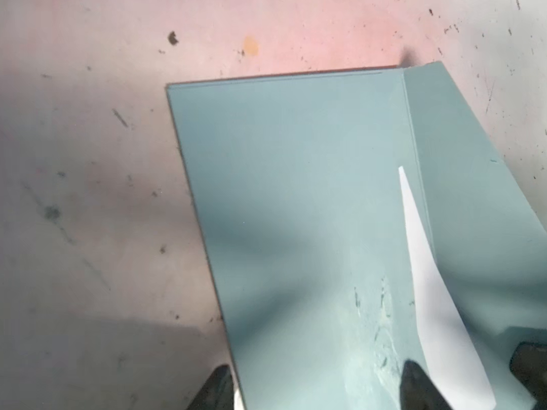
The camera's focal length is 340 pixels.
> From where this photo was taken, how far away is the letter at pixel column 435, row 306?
16.7 cm
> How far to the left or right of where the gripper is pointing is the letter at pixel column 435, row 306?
right 6.1 cm
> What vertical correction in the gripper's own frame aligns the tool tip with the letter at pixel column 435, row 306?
down 3.8 cm
